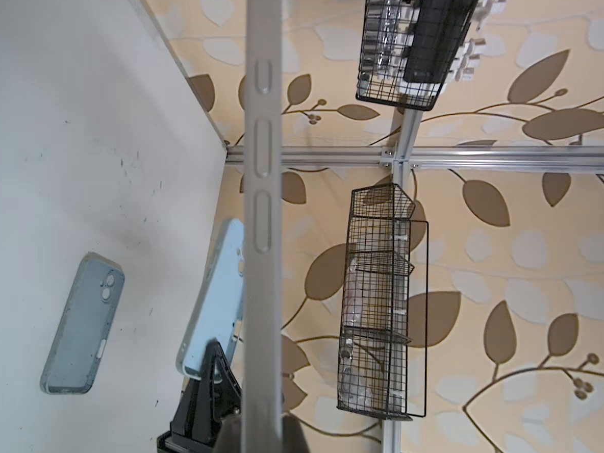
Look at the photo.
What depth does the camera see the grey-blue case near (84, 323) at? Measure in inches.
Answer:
~15.2 in
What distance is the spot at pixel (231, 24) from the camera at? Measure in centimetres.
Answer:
~55.0 cm
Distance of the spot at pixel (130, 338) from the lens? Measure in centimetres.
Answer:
~48.0 cm
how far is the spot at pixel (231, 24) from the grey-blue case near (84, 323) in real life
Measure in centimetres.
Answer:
~47.1 cm
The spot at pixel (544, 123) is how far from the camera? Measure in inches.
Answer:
~27.9 in
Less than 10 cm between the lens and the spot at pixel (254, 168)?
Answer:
Yes
